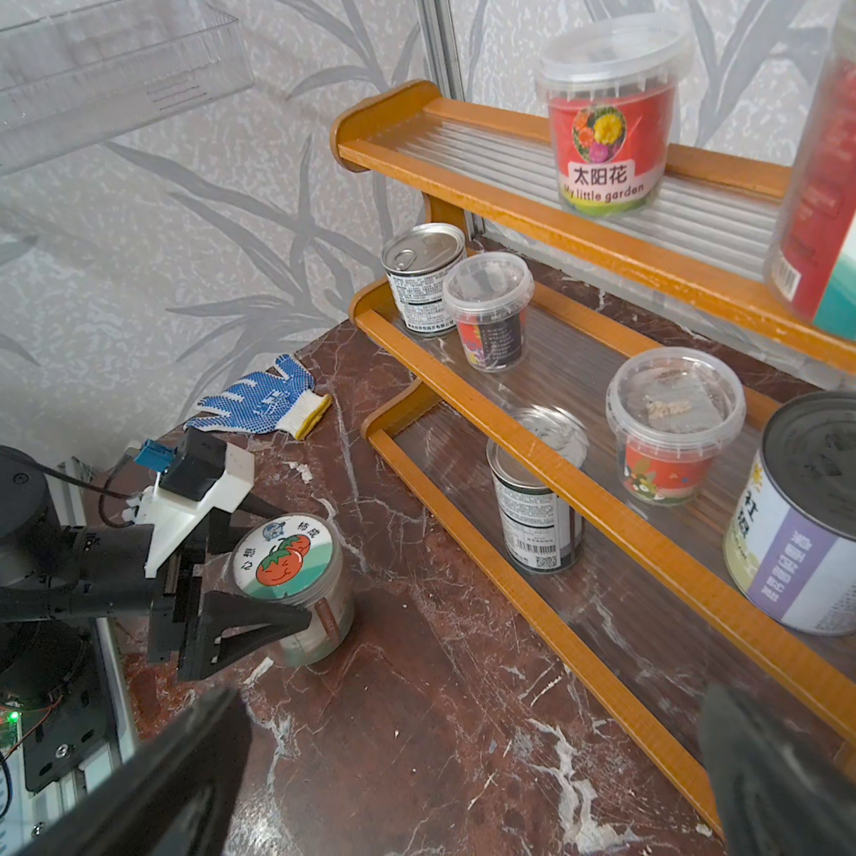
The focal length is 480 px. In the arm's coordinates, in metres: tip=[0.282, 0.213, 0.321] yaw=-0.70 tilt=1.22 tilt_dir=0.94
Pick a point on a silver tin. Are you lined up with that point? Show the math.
Silver tin: at (424, 251)
Spot straight below the gripper: (560, 852)
Gap right in the image ≈ -0.064 m
Gap up in the image ≈ 0.365 m
Image right, in the arm's axes = (cos(yaw), sin(yaw)) = (cos(-0.70), sin(-0.70)) = (0.765, -0.644)
Image up, in the arm's axes = (-sin(yaw), cos(yaw)) = (0.644, 0.765)
Move = gap right * image right + gap up * image up = -0.064 * (0.765, -0.644) + 0.365 * (0.644, 0.765) = (0.186, 0.320) m
New position = tip + move = (0.282, 0.213) + (0.186, 0.320) = (0.468, 0.533) m
Length of the move = sqrt(0.186^2 + 0.320^2) = 0.370 m
Lined up (within 0.02 m)? 0.370 >= 0.02, so no
